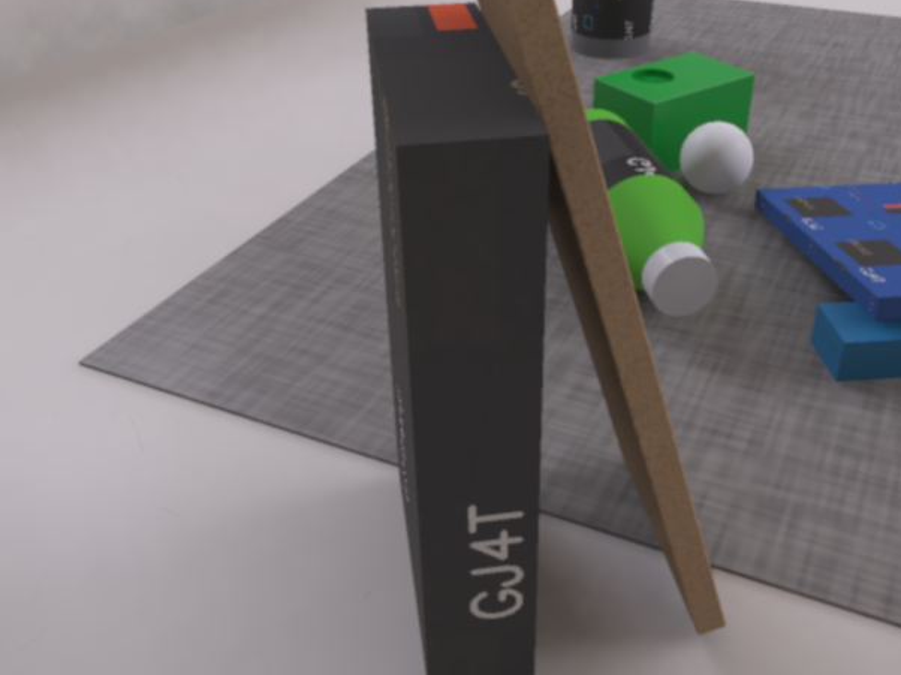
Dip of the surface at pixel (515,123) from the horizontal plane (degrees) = 0 deg
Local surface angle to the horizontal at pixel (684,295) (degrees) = 90 deg
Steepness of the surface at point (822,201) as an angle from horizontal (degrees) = 9 deg
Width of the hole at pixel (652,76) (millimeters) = 26 millimetres
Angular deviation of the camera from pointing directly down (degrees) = 56 deg
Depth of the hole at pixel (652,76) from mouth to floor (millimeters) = 5 millimetres
